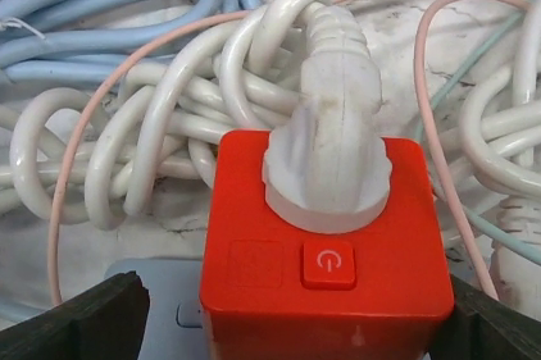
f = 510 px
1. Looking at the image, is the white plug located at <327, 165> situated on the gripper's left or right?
Right
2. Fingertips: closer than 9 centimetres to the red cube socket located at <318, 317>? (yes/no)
Yes
